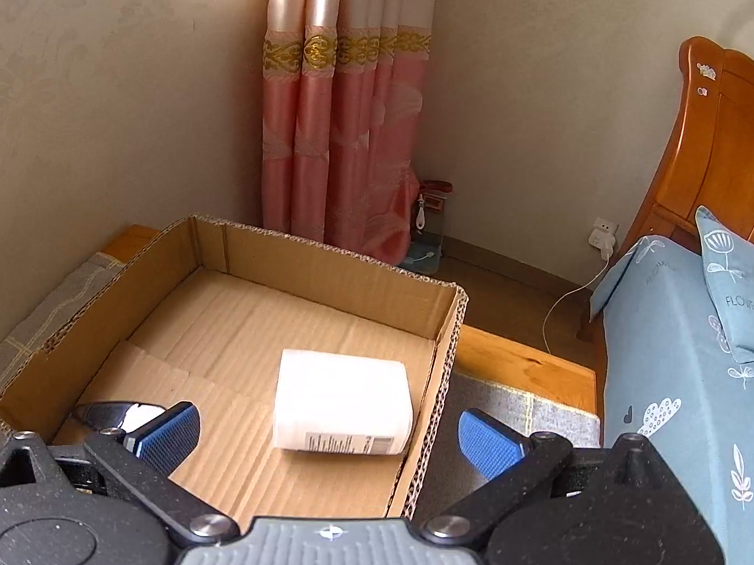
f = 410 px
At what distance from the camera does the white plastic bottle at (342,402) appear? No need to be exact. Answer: The white plastic bottle at (342,402) sits about 0.25 m away.
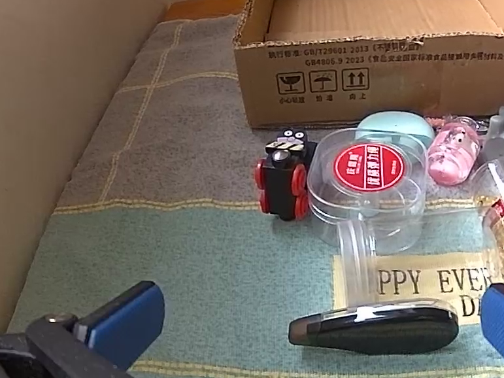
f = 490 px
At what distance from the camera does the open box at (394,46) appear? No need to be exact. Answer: The open box at (394,46) sits about 0.34 m away.
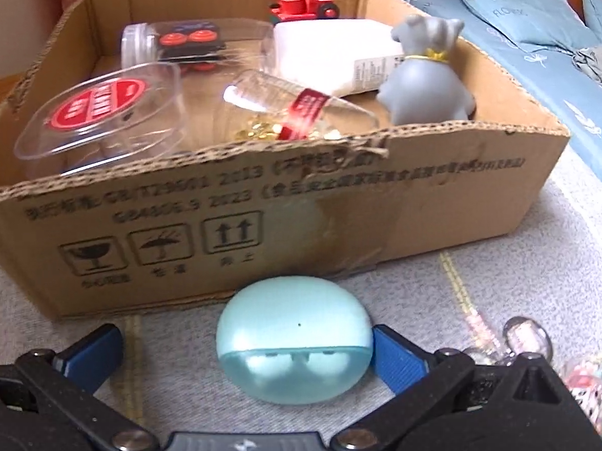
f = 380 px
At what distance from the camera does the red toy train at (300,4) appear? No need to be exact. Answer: The red toy train at (300,4) sits about 0.25 m away.
